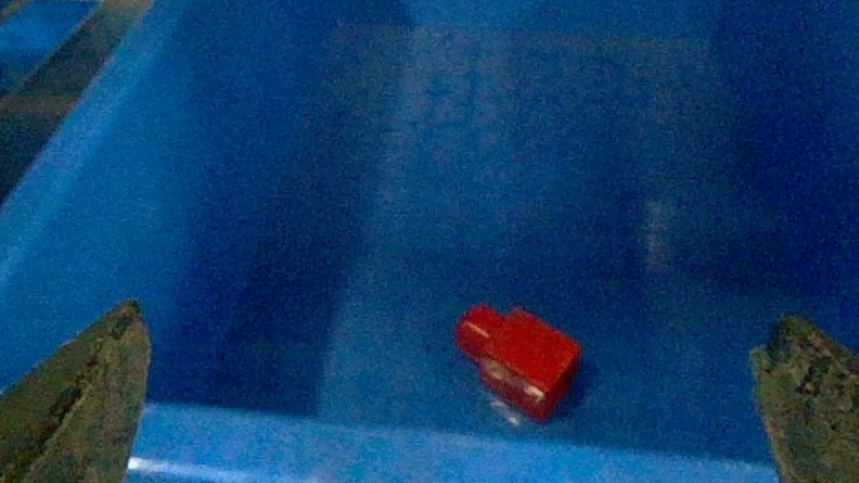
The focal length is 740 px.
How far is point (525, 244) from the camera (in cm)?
45.0
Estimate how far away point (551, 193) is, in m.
0.48
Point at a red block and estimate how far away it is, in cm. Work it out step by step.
Position in the image: (516, 359)
Opposite edges: (458, 320), (568, 390)
Span in pixels = √((568 − 458)² + (390 − 320)²) = 130 px
Actual span ≈ 6.1 cm
Distance from the camera = focal length × actual span / span in pixels = 740 × 6.1 / 130 = 34.7 cm
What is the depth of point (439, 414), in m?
0.36
